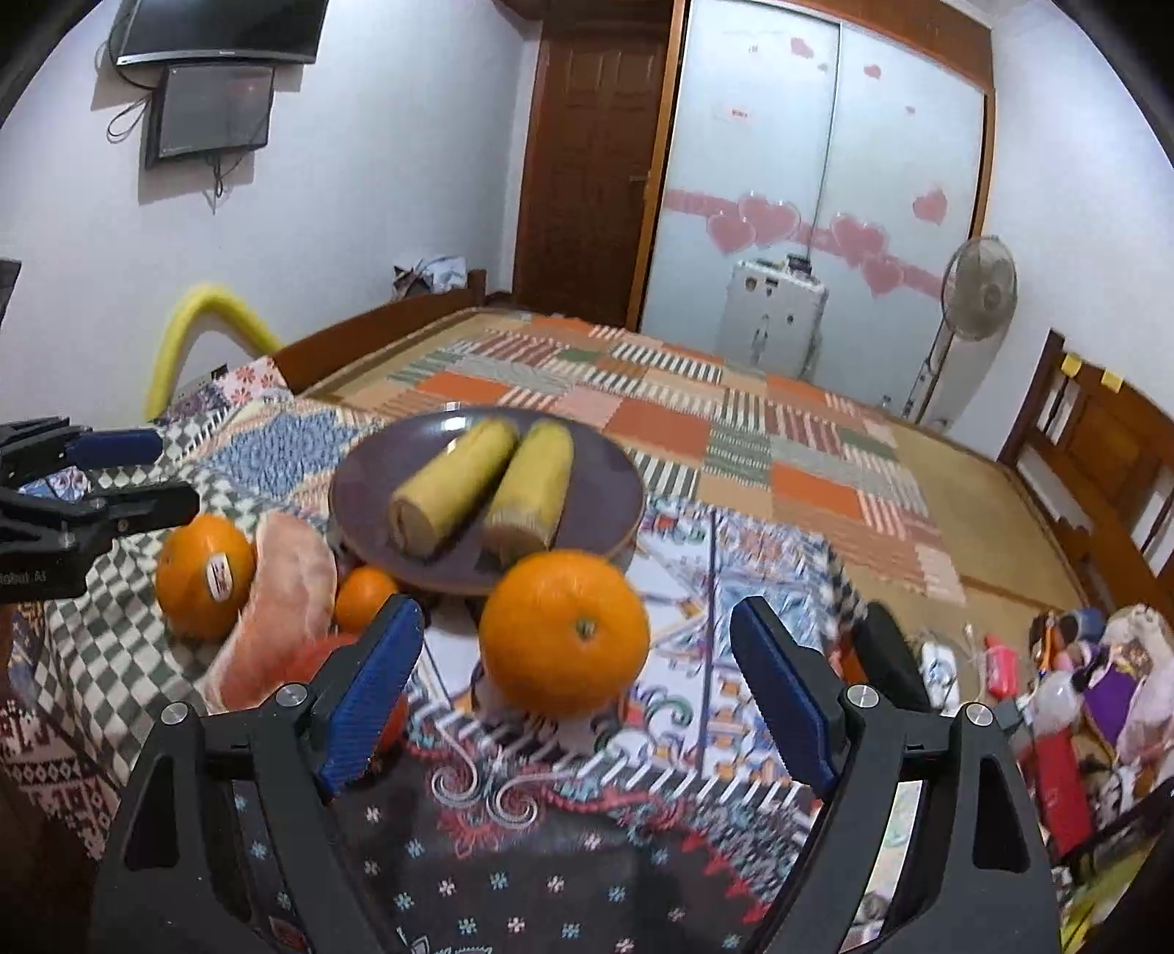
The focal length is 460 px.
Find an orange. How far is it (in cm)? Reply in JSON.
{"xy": [564, 624], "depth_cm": 15.2}
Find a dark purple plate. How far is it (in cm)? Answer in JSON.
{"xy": [605, 494], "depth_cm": 28.1}
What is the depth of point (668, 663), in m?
0.205
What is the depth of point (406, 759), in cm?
14.7
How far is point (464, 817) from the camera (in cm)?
13.2
